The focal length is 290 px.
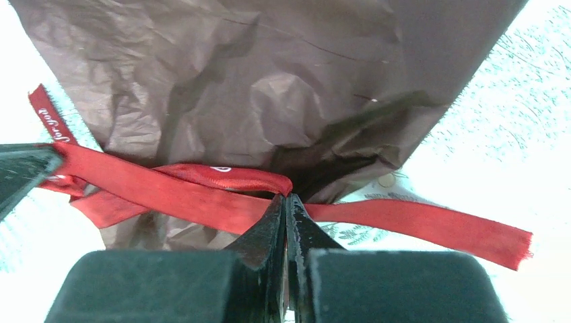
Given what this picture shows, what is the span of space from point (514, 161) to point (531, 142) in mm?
15

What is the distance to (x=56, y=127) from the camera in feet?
0.973

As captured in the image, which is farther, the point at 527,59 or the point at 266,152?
the point at 527,59

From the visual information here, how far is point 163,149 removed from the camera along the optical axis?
0.579ft

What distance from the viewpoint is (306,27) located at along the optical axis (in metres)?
0.141

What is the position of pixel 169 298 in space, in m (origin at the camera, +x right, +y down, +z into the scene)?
(-0.012, 0.014, 0.030)

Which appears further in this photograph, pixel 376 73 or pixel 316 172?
pixel 316 172

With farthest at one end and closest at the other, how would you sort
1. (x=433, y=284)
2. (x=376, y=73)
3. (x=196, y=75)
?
(x=196, y=75) → (x=376, y=73) → (x=433, y=284)

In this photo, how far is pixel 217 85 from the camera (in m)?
0.159

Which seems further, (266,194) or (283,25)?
(266,194)

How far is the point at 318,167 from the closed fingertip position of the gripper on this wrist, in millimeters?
28

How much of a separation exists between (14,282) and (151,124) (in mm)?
315

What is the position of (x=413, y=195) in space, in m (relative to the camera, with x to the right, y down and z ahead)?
(0.086, 0.021, 0.199)

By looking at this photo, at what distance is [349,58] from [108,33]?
14.7 centimetres

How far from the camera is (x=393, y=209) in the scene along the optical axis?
19.1cm

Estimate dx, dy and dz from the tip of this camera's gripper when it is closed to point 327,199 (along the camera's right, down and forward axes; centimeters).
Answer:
(2.4, 0.2, 2.3)

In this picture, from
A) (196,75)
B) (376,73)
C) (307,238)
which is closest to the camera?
(307,238)

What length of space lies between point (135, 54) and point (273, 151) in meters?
0.106

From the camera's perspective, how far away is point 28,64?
30.6 centimetres

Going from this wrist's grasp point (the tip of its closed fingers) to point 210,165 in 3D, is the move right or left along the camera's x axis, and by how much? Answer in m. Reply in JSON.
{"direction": "left", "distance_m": 0.044}

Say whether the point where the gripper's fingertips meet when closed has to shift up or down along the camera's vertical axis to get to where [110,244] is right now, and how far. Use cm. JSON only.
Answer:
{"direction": "down", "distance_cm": 3.7}

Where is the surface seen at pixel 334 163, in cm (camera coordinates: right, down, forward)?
(2.6, -0.1, 16.3)

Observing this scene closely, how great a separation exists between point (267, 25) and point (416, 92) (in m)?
0.082

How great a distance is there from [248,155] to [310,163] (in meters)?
0.034

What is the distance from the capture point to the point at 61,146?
203mm

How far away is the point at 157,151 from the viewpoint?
17.8 cm

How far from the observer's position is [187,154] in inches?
6.75
